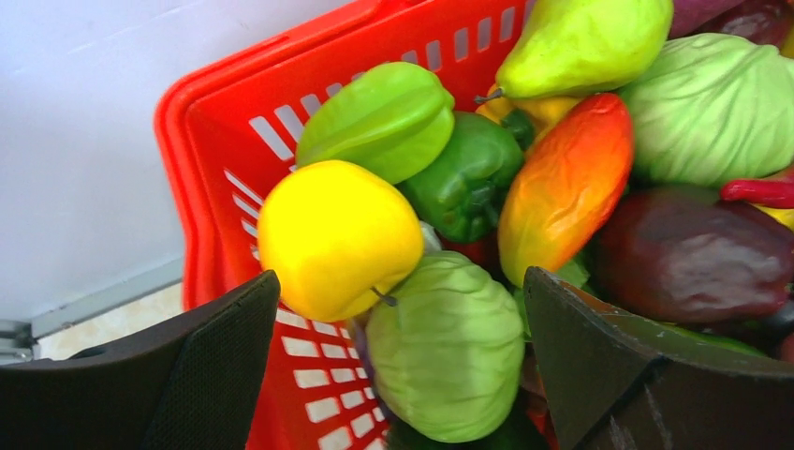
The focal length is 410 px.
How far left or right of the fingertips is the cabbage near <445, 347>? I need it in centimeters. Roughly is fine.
right by 2 cm

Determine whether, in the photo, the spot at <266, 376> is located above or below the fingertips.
below

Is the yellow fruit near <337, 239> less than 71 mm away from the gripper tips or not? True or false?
true

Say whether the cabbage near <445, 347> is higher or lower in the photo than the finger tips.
lower

